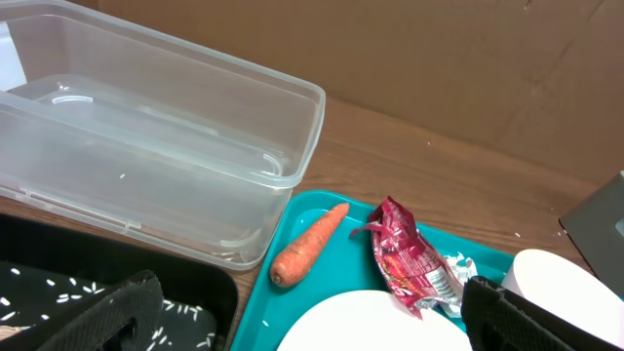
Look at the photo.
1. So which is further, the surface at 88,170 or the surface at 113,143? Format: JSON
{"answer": "surface at 88,170"}
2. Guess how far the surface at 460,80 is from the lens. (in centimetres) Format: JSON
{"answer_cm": 55.7}
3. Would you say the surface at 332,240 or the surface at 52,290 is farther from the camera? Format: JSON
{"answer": "surface at 332,240"}
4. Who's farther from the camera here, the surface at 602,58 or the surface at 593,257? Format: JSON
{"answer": "surface at 602,58"}
